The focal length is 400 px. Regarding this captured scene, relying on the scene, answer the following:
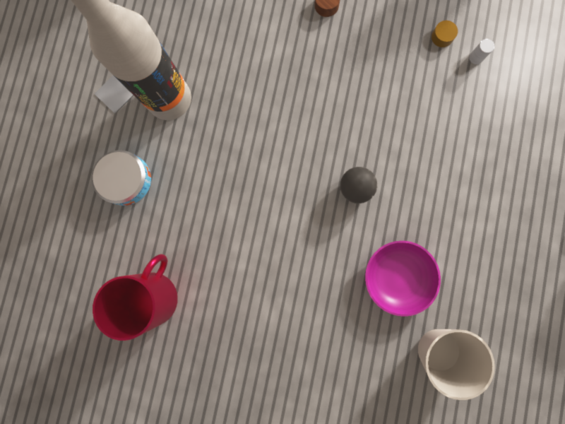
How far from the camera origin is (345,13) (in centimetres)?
67.6

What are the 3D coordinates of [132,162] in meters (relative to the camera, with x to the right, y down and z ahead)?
(-0.234, -0.077, 0.624)

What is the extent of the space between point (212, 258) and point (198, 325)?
107 mm

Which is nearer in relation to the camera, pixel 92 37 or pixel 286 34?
pixel 92 37

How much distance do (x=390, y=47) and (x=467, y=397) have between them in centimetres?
54.2

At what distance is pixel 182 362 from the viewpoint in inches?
24.53

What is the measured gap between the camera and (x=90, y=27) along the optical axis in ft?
1.443

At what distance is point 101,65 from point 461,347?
2.422 ft

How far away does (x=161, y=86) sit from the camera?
21.88 inches

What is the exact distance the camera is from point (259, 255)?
0.637 meters

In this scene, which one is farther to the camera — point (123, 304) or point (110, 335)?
point (123, 304)

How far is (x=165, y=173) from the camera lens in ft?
2.152

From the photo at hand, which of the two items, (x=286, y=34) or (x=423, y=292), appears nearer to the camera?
(x=423, y=292)

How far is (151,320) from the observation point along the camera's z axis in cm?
53.0

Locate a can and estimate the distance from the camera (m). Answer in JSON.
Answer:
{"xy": [121, 178], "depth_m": 0.621}

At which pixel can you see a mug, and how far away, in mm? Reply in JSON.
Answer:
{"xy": [134, 302], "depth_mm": 631}

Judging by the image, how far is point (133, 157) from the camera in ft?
2.049

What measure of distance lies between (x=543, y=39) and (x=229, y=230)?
0.606 metres

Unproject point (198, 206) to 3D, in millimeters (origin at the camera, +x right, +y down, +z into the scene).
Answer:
(-136, -9, 648)

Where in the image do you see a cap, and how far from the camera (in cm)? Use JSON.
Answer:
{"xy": [444, 33], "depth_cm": 64.7}

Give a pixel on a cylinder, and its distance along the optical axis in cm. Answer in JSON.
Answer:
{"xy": [482, 51], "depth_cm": 62.3}
